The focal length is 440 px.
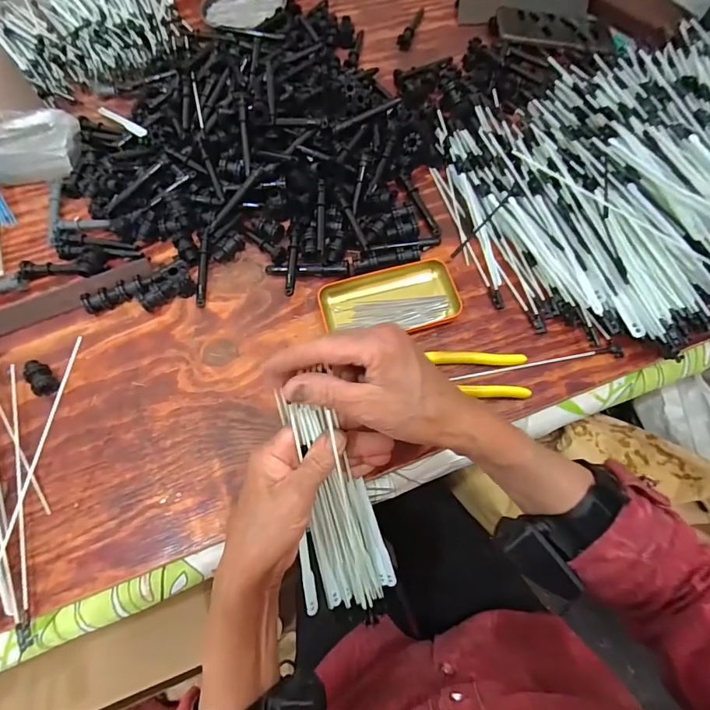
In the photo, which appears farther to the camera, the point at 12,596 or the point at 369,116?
the point at 369,116

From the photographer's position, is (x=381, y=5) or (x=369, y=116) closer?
(x=369, y=116)

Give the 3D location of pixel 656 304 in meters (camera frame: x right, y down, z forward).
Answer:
(0.299, -0.050, 0.433)

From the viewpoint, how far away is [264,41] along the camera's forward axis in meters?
0.647

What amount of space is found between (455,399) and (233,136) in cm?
43.3

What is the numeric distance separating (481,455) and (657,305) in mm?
279

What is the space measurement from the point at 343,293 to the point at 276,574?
11.18 inches

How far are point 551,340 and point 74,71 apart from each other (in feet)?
2.561

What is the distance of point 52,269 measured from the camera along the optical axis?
51.4cm

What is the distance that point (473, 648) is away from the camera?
0.427 m

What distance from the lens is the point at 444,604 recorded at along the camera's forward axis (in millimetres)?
601

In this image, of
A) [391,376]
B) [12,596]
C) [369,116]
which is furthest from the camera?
[369,116]

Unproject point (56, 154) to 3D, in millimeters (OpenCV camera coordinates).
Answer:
(-390, -262, 572)

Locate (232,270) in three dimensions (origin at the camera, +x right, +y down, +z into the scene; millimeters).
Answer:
(-144, -99, 512)

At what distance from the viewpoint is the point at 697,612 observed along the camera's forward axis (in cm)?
26.9

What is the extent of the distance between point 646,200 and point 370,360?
361 millimetres

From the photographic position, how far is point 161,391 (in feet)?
1.486

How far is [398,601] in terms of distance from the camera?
0.646 metres

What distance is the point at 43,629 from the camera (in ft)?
1.268

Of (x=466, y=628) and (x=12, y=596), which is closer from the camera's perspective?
(x=12, y=596)

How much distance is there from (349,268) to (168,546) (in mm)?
331

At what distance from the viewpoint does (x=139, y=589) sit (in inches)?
15.76

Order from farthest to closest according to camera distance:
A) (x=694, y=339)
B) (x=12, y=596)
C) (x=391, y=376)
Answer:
(x=694, y=339) > (x=12, y=596) > (x=391, y=376)
